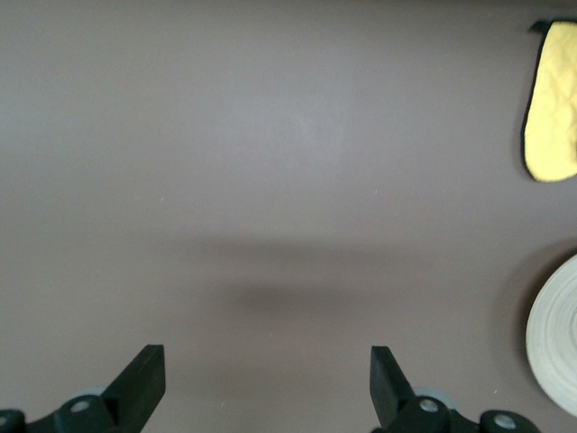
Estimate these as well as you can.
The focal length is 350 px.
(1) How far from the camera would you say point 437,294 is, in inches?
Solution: I'd say 22.1 in.
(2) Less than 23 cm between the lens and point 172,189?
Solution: No.
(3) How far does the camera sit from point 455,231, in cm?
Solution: Its depth is about 54.9 cm.
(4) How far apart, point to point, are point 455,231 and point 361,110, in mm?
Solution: I'd say 240 mm.
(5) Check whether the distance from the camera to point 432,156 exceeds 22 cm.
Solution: Yes.
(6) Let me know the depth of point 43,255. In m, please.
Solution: Looks like 0.566 m.
